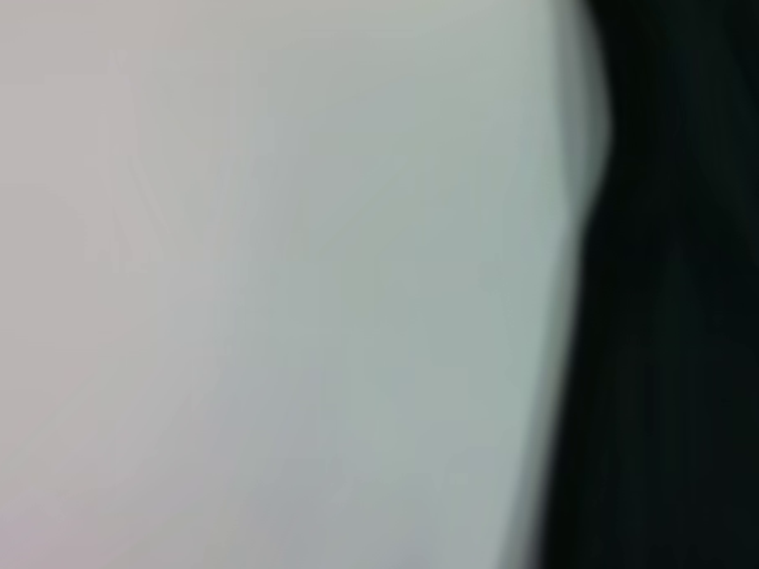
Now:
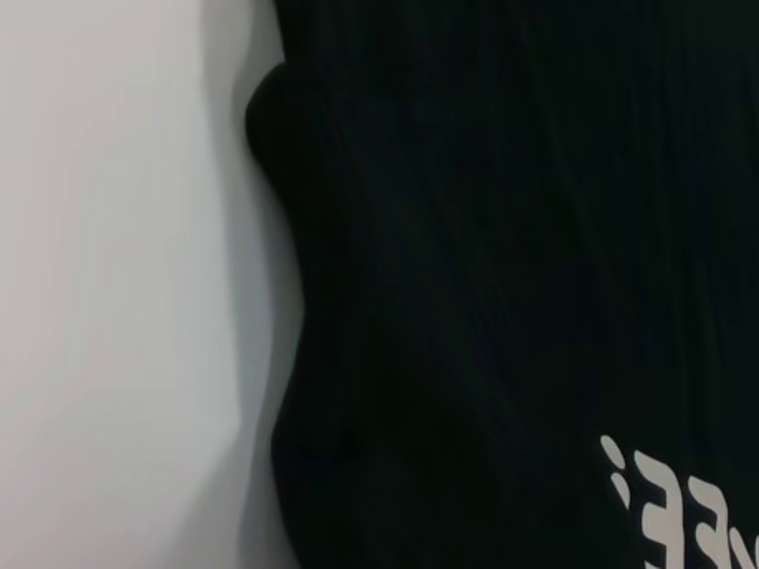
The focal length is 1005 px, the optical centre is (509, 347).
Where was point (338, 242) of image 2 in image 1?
[644, 74]
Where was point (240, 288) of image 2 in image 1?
[565, 104]
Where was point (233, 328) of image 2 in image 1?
[560, 136]
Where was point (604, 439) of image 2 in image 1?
out of view
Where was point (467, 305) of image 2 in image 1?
[734, 153]
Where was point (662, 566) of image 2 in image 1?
out of view
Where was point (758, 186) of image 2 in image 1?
out of view
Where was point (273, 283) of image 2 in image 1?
[588, 105]
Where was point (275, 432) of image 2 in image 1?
[587, 229]
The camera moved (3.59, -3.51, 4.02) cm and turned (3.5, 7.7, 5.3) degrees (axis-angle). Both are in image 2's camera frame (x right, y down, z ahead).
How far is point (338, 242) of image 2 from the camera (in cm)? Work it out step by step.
In image 1: (644, 74)
Lens distortion: small
Without the rotation = (644, 74) rotated by (-3.5, -7.7, -5.3) degrees = (485, 136)
Parallax in x = 485 - 338 = 147 px
Pixels from centre = 485 - 509 = -24 px
Depth = (focal length * move right - pixels from centre * move ahead) / parallax = (1005 * 3.59 - (-24) * 4.02) / 147 = (3607.95 - (-96.48)) / 147 = 3704.43 / 147 = 25.2 cm
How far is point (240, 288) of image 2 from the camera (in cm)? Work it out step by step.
In image 1: (565, 104)
Lens distortion: small
Without the rotation = (565, 104) rotated by (-3.5, -7.7, -5.3) degrees = (410, 170)
Parallax in x = 410 - 240 = 170 px
Pixels from centre = 410 - 509 = -99 px
Depth = (focal length * move right - pixels from centre * move ahead) / parallax = (1005 * 3.59 - (-99) * 4.02) / 170 = (3607.95 - (-397.98)) / 170 = 4005.93 / 170 = 23.6 cm
